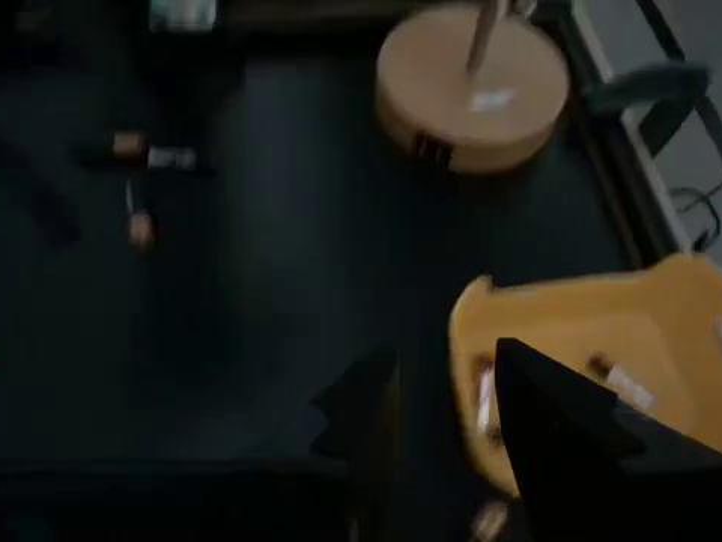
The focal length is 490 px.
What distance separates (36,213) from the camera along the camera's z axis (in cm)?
33.6

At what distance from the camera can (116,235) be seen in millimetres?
327

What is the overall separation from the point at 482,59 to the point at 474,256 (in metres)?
0.140

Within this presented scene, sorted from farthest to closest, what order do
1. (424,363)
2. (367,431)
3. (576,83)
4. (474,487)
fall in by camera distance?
(576,83), (424,363), (474,487), (367,431)

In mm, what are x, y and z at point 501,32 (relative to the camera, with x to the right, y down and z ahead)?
(107, -180, 363)

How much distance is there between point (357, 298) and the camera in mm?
304

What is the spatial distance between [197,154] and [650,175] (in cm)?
31.7

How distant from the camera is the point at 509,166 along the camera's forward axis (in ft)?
1.128

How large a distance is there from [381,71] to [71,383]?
27.7cm

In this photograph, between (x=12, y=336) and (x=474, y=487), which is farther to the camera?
(x=12, y=336)

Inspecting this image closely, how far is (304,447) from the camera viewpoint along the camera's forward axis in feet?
0.201

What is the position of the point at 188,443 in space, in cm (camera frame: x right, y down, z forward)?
(-9.2, 9.2, 26.9)

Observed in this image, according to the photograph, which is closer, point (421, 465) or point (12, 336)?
point (421, 465)

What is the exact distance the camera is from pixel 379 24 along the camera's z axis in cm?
40.7

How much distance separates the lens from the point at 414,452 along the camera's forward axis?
264mm

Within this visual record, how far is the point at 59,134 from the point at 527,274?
13.47 inches

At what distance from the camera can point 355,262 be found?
31.6 centimetres

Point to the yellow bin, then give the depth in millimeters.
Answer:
(694, 325), 258 millimeters
